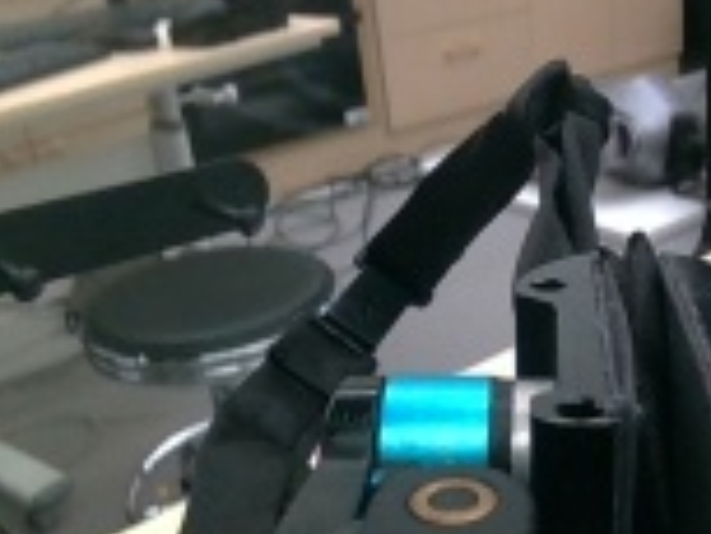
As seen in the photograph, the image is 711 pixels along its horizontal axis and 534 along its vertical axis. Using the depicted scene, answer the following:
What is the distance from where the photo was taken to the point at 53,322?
2.341m

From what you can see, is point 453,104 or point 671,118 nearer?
point 671,118

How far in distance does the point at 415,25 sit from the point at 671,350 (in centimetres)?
308.9

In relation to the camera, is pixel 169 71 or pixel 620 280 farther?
pixel 169 71

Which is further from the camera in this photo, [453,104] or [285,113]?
[453,104]

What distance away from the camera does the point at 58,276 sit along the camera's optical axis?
32.2 centimetres

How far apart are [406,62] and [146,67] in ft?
5.361

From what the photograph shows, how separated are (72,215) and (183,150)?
178.8cm

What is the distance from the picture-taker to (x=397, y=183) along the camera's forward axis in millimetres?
3075

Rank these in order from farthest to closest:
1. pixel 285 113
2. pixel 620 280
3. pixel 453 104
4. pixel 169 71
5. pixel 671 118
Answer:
pixel 453 104 → pixel 285 113 → pixel 671 118 → pixel 169 71 → pixel 620 280

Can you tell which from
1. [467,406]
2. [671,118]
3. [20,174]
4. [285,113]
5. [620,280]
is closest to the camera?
[467,406]

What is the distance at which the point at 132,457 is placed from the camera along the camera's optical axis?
1.810 m

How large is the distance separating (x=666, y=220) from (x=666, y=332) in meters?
2.333

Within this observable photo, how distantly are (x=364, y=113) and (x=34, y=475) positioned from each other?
1.679 meters

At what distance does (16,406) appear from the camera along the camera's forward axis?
205.9cm

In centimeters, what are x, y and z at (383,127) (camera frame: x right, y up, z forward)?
(9.7, 42.3, 311.8)

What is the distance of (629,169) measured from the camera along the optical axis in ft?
8.274

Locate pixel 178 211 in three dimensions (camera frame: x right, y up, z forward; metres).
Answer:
(-0.056, 0.018, 0.346)

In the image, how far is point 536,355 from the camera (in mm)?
100

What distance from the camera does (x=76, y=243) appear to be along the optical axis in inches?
12.89

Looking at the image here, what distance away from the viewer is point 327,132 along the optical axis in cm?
301.2

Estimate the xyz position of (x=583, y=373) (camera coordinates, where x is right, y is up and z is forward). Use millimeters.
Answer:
(20, -9, 86)
